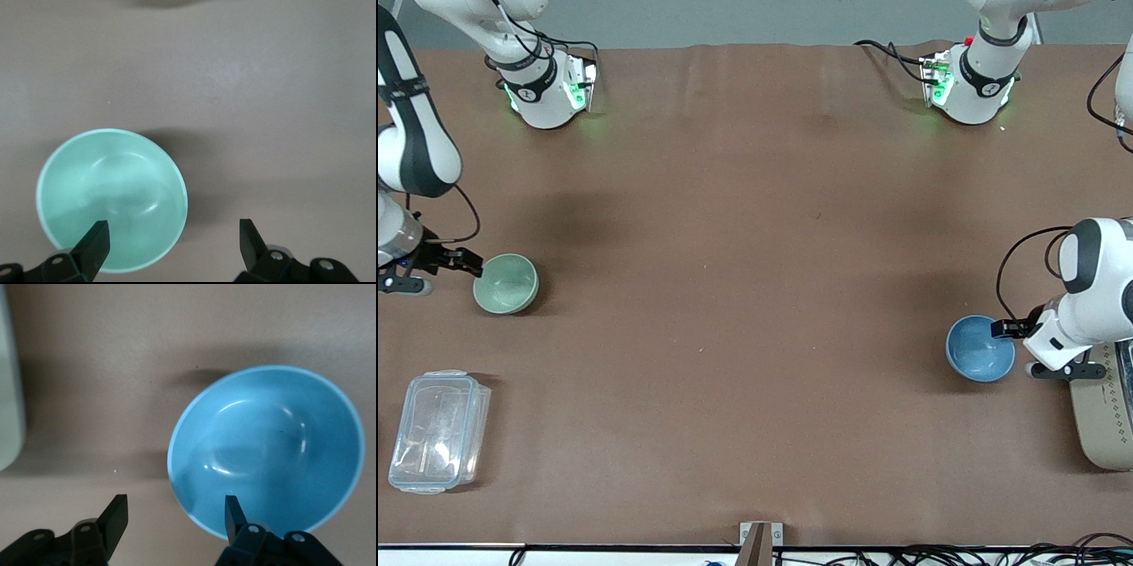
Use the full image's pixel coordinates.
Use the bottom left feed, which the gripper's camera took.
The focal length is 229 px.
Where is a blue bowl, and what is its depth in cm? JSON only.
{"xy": [264, 453], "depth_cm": 20.1}
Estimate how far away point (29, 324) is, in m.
0.176
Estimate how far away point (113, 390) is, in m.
0.192
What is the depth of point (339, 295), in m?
0.174
